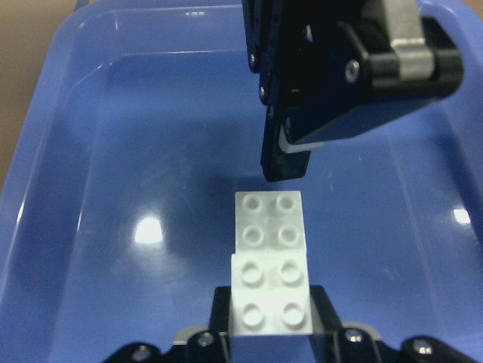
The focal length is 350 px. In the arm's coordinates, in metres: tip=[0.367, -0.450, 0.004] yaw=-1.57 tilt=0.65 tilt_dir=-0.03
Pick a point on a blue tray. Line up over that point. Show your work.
Blue tray: at (59, 152)
Spot straight below the gripper: (269, 308)
Gap right in the image ≈ -0.108 m
Gap up in the image ≈ 0.076 m
Image right, in the arm's axes = (cos(yaw), sin(yaw)) = (cos(-1.57), sin(-1.57)) = (0.001, -1.000)
Image up, in the arm's axes = (-sin(yaw), cos(yaw)) = (1.000, 0.001)
Move = gap right · image right + gap up · image up = -0.108 · (0.001, -1.000) + 0.076 · (1.000, 0.001) = (0.076, 0.108) m
New position = tip + move = (0.367, -0.450) + (0.076, 0.108) = (0.443, -0.342) m
Distance to move = √(0.076² + 0.108²) = 0.132 m
Already lined up (within 0.02 m)? 0.132 ≥ 0.02, so no
